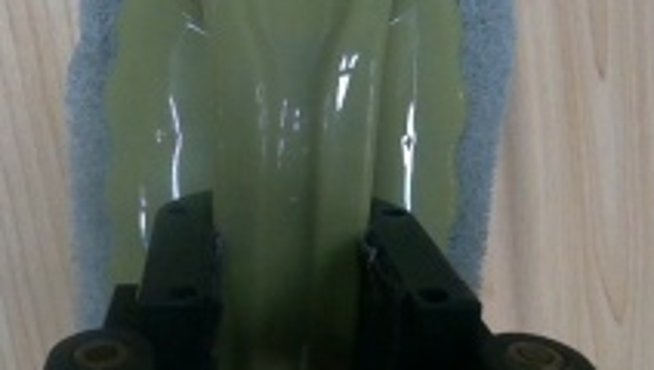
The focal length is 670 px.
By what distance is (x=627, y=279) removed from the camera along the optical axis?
29.2cm

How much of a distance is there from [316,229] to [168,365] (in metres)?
0.029

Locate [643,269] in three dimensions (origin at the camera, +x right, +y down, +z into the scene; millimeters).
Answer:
(126, 35, 295)

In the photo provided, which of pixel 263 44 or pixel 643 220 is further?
pixel 643 220

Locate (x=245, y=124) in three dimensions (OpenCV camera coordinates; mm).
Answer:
(-11, -8, 90)

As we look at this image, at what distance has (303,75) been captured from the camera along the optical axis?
0.092 m

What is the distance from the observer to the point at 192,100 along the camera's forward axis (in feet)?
0.329

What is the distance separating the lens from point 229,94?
0.090 meters

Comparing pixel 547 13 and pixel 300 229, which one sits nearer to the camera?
pixel 300 229

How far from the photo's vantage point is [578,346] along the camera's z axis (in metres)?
0.285

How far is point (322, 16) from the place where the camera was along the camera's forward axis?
9.3 cm

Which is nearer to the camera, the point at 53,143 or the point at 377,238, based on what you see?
the point at 377,238

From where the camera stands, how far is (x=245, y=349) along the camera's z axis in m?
0.092

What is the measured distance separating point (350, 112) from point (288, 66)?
0.010 m

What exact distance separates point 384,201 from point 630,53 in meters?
0.210

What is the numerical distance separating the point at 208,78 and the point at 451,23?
0.131ft

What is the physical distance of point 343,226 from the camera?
9.4 cm

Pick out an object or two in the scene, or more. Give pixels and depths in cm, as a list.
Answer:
- oval scrubber [285, 50]: 9.1 cm
